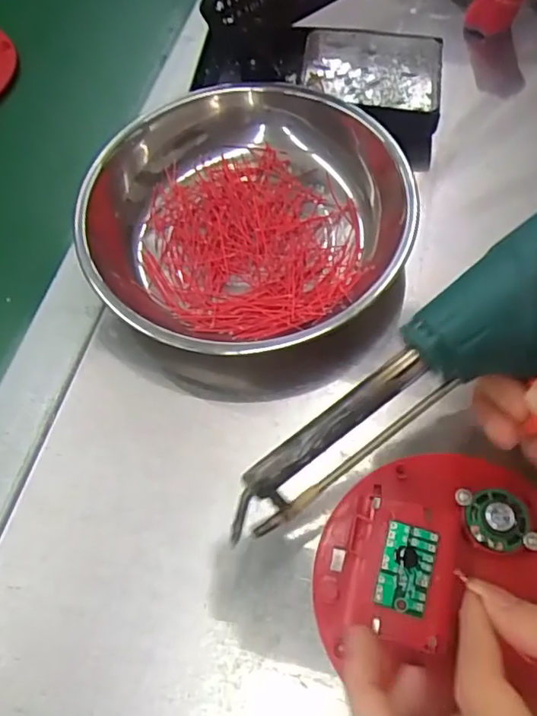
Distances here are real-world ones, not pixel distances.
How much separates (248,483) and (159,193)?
22.8cm

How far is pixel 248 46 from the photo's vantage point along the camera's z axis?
1.231 ft

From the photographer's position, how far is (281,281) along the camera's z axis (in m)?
0.34

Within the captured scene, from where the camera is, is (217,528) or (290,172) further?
(290,172)

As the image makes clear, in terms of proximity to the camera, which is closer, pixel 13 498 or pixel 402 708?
pixel 402 708

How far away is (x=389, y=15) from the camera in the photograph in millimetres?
457

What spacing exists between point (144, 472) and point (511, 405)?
18.1 centimetres

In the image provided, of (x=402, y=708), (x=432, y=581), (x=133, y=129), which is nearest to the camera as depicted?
(x=402, y=708)

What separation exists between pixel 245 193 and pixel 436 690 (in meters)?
0.28

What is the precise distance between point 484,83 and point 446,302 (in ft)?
1.06

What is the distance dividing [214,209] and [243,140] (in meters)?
0.06

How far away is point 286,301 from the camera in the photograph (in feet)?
1.07

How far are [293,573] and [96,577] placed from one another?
0.308 ft

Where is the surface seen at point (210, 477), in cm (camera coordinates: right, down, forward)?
(-3.0, 6.1, 29.3)

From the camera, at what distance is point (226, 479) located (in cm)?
29.2

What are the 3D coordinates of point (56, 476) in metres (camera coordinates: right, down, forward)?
(-0.110, 0.062, 0.298)

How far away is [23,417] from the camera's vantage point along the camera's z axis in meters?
0.32

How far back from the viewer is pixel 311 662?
25.5cm

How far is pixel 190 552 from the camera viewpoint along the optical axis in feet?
0.91

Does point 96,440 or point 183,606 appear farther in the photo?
point 96,440

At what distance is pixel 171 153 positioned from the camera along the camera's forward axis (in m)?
0.36

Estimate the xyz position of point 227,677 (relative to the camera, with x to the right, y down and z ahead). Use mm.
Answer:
(-18, 142, 254)

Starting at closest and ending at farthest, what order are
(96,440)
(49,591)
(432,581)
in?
(432,581)
(49,591)
(96,440)
